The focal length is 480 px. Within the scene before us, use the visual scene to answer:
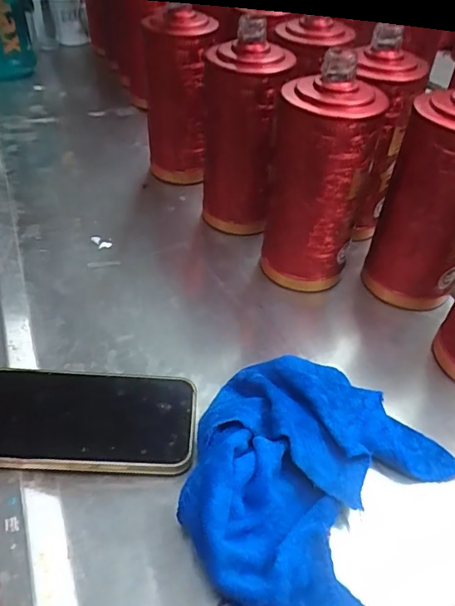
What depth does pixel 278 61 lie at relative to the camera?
0.477 metres

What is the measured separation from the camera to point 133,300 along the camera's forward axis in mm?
454

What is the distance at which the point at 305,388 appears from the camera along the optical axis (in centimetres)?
33.7

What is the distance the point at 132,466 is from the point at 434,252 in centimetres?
30.6

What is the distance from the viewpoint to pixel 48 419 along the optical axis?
33.5 cm

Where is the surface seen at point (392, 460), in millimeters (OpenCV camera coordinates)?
(111, 106, 322)

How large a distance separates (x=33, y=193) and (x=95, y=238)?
0.480 feet

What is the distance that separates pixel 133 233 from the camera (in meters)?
0.533

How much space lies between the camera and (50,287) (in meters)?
0.454

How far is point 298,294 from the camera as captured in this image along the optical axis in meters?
0.482

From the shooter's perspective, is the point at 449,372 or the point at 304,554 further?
the point at 449,372

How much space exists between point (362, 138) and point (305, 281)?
0.142 m

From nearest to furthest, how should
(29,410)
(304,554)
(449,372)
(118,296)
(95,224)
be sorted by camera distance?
(304,554)
(29,410)
(449,372)
(118,296)
(95,224)

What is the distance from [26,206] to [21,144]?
191 millimetres

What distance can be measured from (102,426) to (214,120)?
33.2 centimetres

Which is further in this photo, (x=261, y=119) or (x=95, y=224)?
(x=95, y=224)

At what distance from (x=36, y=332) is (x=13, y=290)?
59 mm

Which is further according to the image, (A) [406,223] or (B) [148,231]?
(B) [148,231]

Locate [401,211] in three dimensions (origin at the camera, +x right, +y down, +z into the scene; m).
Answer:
(0.154, -0.081, 0.424)

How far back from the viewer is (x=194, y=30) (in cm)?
64.1

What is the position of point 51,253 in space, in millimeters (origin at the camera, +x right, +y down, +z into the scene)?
(-184, -52, 503)

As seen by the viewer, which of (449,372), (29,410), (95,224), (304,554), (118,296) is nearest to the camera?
(304,554)

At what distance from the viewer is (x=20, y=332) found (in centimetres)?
40.1
